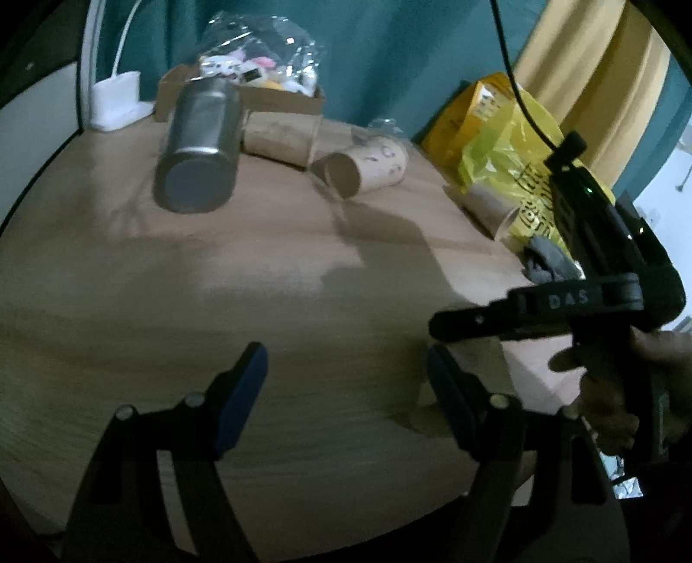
Question: Okay, pixel (170,263) versus pixel (402,201): which one's closer to the camera? Answer in a sentence.
Answer: I'd say pixel (170,263).

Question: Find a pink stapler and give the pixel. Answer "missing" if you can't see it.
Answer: missing

Question: Please tell me the depth of the wooden table at (216,282) as seen from the camera. Tell me briefly. Answer "missing" if you can't see it.
Answer: Estimated at 0.172 m.

Question: Distance of the yellow bag at (515,169) from camera < 0.3 m? Answer "missing" if you can't see it.
Answer: no

Question: please estimate depth for pixel (374,419)
Tell me briefly.
Answer: Around 0.154 m.

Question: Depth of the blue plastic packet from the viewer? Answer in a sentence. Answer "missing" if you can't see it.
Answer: missing

Question: What's the camera depth reading for the steel flask? Tell me briefly. Answer "missing" if you can't see it.
Answer: Looks like 0.151 m.

